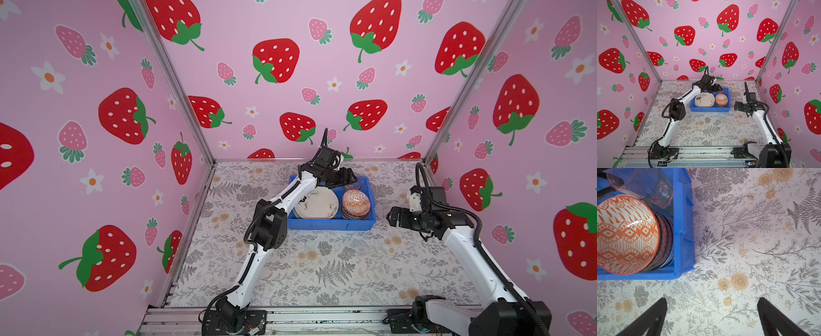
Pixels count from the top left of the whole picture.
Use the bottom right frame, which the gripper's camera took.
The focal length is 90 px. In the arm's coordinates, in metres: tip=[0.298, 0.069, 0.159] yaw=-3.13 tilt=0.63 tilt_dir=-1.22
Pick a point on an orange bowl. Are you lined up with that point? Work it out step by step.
Orange bowl: pixel (621, 235)
Going straight down, the gripper lands at: (725, 278)
Error right in the image ≈ -0.192 m
Error up in the image ≈ 0.090 m
Image right, in the arm's axes = (cos(yaw), sin(yaw)) = (cos(-3.13), sin(-3.13)) = (-1.000, -0.012)
Image up, in the arm's axes = (-sin(yaw), cos(yaw)) = (0.012, -1.000)
Move = error right × image right + error up × image up = -0.192 × (-1.000, -0.012) + 0.090 × (0.012, -1.000) = (0.193, -0.088) m
Target = tip + move = (0.298, 0.069) + (0.193, -0.088) = (0.491, -0.019) m
Length of the move = √(0.193² + (-0.088)²) = 0.212 m
Lined up (within 0.02 m)? 0.212 ≥ 0.02, so no
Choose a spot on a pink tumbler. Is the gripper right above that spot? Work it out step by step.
Pink tumbler: pixel (649, 185)
Going straight down, the gripper lands at: (725, 278)
Error right in the image ≈ -0.129 m
Error up in the image ≈ 0.175 m
Image right, in the arm's axes = (cos(yaw), sin(yaw)) = (cos(-3.13), sin(-3.13)) = (-1.000, -0.012)
Image up, in the arm's axes = (-sin(yaw), cos(yaw)) = (0.012, -1.000)
Move = error right × image right + error up × image up = -0.129 × (-1.000, -0.012) + 0.175 × (0.012, -1.000) = (0.131, -0.173) m
Target = tip + move = (0.298, 0.069) + (0.131, -0.173) = (0.429, -0.104) m
Length of the move = √(0.131² + (-0.173)²) = 0.217 m
Lined up (within 0.02 m)? 0.217 ≥ 0.02, so no
